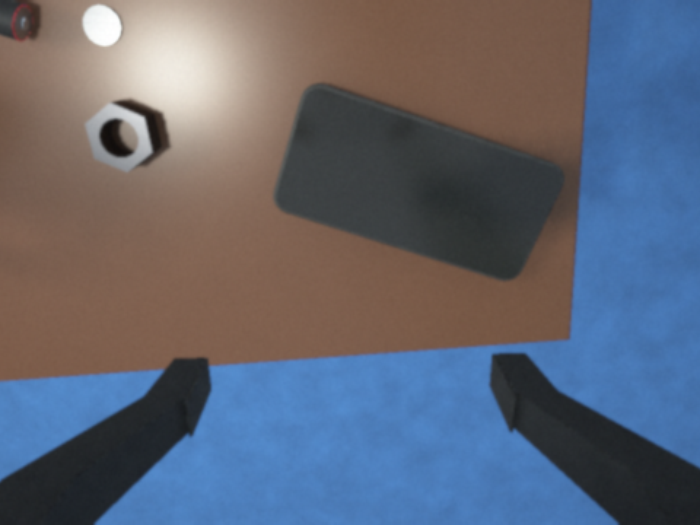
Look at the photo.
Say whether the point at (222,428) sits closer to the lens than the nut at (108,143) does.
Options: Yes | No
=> No
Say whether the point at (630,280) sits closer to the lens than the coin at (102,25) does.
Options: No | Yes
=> No
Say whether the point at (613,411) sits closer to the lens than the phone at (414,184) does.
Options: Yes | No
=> No
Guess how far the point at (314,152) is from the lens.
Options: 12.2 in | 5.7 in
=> 12.2 in
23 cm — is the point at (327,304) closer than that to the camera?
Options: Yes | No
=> No
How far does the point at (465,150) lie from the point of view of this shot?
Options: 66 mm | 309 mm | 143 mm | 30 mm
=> 309 mm
